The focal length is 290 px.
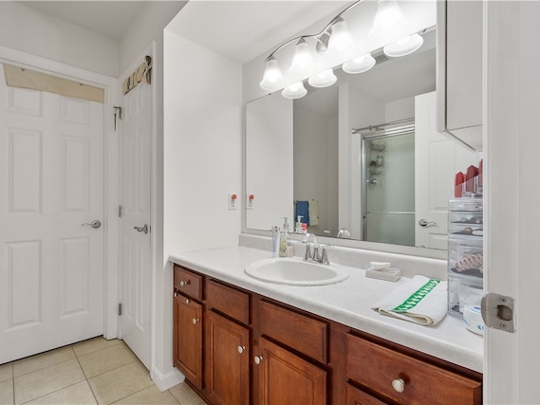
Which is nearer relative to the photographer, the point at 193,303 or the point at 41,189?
the point at 193,303

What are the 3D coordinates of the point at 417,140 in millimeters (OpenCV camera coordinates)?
(652, -274, 1287)

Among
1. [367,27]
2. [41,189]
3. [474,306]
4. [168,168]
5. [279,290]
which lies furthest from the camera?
[41,189]

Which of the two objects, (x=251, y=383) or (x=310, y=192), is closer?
(x=251, y=383)

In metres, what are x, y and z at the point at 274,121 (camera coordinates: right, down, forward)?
(0.03, -0.55, 1.94)

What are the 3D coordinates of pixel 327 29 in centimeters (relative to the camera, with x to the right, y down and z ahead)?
(30, -90, 150)

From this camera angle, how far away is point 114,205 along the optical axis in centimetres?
231

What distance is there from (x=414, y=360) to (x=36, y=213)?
2.43 meters

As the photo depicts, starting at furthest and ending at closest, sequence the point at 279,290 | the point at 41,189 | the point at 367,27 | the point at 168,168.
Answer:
the point at 41,189 > the point at 168,168 > the point at 367,27 > the point at 279,290

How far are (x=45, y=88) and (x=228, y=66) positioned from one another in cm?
135

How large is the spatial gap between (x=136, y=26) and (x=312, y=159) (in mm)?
1643

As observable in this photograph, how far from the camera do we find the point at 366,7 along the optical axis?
1406 millimetres

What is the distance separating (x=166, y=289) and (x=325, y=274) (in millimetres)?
978

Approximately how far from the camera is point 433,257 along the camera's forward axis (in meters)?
1.20

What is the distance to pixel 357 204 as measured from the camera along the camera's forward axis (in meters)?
1.50

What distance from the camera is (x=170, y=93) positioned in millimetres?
1715

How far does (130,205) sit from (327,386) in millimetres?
1823

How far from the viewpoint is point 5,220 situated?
1.89 metres

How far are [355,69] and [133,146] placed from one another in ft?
5.21

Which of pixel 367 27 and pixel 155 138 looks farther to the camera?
pixel 155 138

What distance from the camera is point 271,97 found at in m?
1.93

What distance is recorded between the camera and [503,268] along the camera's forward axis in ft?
1.50

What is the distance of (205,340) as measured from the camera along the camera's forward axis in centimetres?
146
